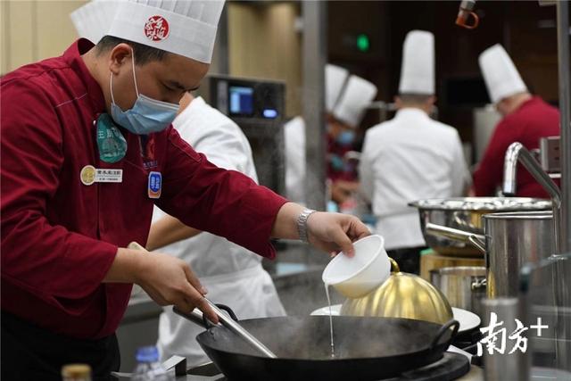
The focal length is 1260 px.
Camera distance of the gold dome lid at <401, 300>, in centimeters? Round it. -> Its depth is about 286 centimeters.
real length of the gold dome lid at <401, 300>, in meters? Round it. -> Approximately 0.23 meters.
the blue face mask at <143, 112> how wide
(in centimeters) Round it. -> Somewhere near 17 centimeters.
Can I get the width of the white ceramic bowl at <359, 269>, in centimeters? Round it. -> Looks like 13 centimeters.
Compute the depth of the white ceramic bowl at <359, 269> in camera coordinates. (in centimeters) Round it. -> Depth: 270 centimeters.
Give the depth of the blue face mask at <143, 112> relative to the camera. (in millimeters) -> Maybe 2745 millimeters.
